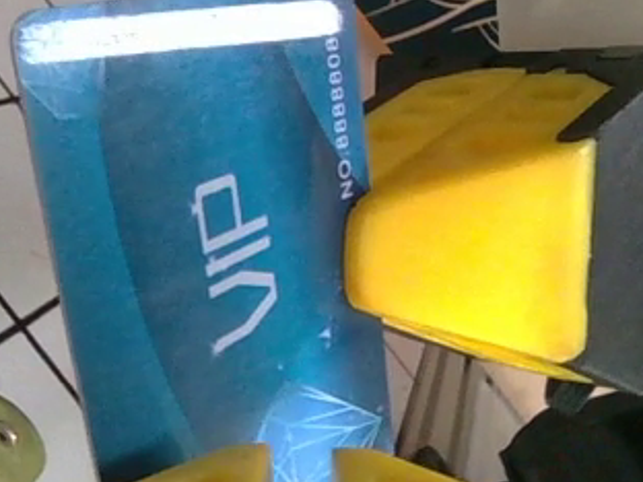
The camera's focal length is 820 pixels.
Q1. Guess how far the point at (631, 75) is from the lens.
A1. 143mm

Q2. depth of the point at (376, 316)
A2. 124mm

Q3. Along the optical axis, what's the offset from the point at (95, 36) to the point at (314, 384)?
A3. 34mm

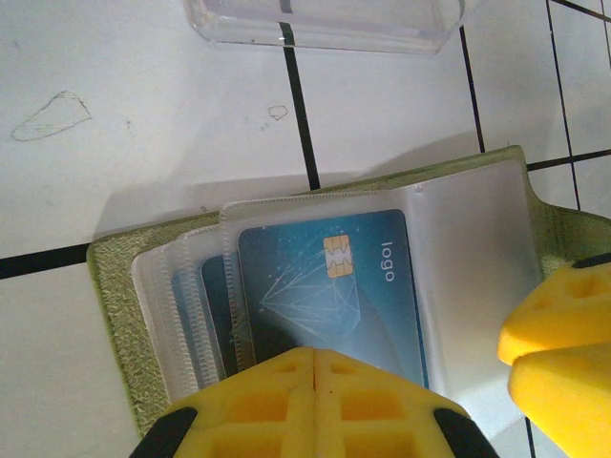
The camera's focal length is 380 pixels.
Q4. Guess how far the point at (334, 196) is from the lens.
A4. 107mm

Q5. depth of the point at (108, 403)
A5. 82mm

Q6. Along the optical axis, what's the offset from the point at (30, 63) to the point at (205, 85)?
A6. 22mm

